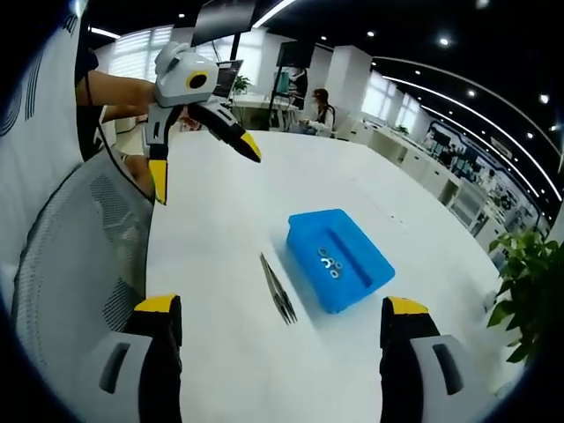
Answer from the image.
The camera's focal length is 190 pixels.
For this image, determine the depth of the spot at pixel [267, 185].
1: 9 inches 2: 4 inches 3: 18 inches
3
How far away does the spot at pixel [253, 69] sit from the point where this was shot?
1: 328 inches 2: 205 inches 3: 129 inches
3
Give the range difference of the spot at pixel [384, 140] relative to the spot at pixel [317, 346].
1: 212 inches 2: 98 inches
2
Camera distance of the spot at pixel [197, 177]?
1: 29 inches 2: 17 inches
2
